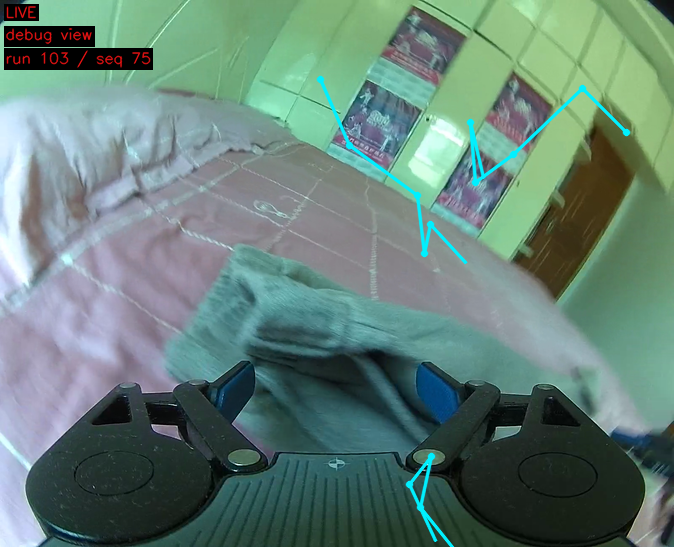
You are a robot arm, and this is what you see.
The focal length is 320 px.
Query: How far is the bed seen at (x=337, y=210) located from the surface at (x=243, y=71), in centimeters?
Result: That's roughly 124.3 cm.
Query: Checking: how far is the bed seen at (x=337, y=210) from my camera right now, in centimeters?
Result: 63.7 cm or so.
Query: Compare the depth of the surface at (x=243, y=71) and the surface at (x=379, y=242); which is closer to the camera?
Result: Pretty sure it's the surface at (x=379, y=242).
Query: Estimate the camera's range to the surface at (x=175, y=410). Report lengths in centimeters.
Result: About 8.4 cm from the camera.
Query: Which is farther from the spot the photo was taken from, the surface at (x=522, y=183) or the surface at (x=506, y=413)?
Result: Probably the surface at (x=522, y=183).
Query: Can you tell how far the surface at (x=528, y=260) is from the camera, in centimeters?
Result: Somewhere near 250.9 cm.
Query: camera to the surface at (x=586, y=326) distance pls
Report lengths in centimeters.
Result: It's about 234.1 cm away.
